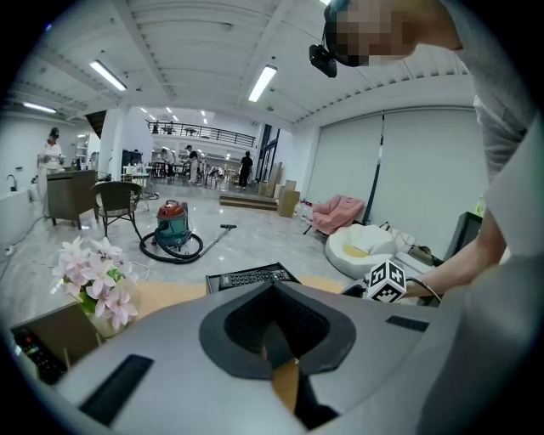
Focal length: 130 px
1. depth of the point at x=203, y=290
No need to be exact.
0.3 m
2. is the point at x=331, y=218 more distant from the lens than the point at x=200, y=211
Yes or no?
no
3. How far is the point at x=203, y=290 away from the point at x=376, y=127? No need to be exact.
3.2 m
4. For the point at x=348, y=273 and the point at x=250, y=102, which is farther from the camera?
the point at x=250, y=102
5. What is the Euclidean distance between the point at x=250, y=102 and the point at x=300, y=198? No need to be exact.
3.0 m
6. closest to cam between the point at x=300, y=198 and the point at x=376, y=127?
the point at x=376, y=127
